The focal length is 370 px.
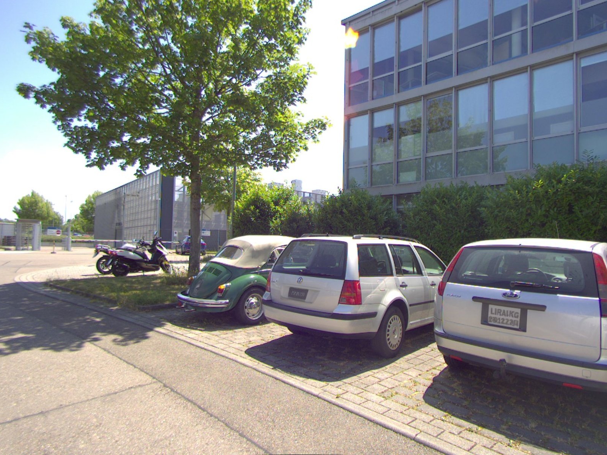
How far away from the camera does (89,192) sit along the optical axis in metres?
78.8

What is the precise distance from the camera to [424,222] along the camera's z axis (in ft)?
34.5

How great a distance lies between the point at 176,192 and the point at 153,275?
119 ft

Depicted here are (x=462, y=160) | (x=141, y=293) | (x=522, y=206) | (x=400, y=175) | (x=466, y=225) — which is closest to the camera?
(x=141, y=293)

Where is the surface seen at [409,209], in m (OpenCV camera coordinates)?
(3.22, -0.51, 11.31)

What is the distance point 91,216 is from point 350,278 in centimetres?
8626

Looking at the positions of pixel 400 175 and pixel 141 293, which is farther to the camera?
pixel 400 175

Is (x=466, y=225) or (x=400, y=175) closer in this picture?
(x=466, y=225)

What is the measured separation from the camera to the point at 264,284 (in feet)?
16.5

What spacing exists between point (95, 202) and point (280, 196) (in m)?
64.8

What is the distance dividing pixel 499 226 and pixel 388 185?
6.75m

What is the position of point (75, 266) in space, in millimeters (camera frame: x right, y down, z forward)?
(-8968, 1475, 14683)

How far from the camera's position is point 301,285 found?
4496 millimetres

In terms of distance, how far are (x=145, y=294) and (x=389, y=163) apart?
36.5ft

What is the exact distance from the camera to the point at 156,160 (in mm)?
12159

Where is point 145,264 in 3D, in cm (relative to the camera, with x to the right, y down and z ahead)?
(-522, 116, 1232)

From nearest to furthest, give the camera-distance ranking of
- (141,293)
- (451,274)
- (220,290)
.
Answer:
1. (451,274)
2. (220,290)
3. (141,293)

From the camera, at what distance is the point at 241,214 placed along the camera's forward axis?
1507cm

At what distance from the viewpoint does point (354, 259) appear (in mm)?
4521

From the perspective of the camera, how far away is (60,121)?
30.0 feet

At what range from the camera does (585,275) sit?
308 centimetres

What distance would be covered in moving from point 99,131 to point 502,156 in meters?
12.4

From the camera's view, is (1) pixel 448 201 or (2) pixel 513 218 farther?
(1) pixel 448 201
